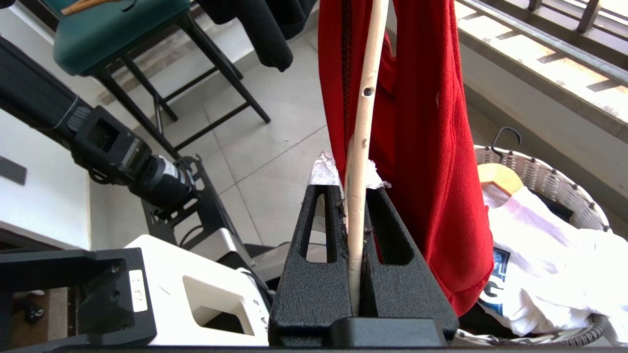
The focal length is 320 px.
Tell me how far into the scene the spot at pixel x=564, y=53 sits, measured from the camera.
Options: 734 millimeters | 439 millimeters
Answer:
734 millimeters
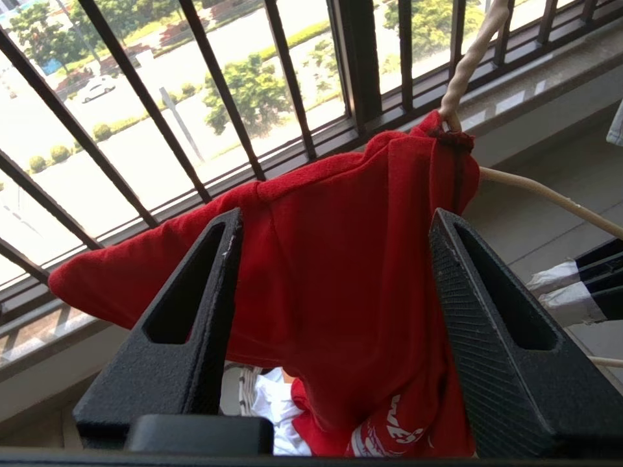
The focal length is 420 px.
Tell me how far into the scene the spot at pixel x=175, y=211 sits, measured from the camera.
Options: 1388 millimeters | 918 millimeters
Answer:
918 millimeters
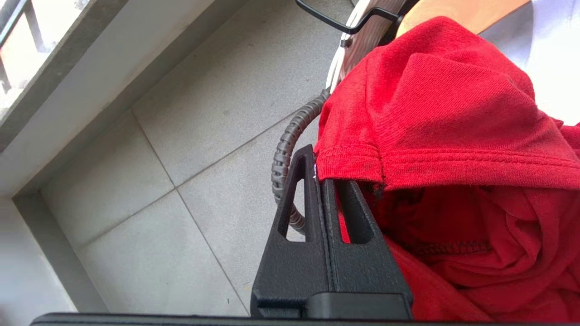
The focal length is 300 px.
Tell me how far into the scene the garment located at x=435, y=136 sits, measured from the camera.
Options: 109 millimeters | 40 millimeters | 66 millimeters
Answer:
109 millimeters
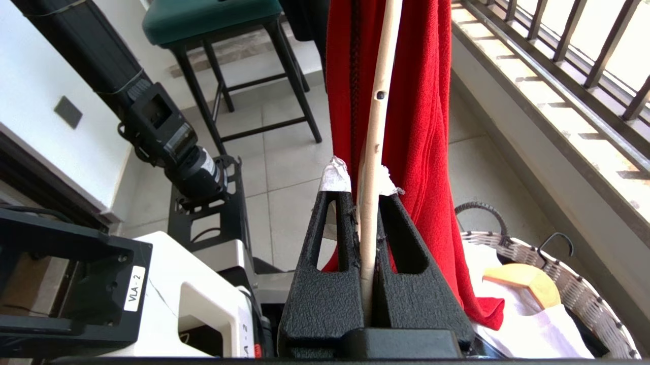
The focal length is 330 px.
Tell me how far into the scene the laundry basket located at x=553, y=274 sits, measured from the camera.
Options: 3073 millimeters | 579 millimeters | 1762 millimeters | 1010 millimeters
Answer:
579 millimeters
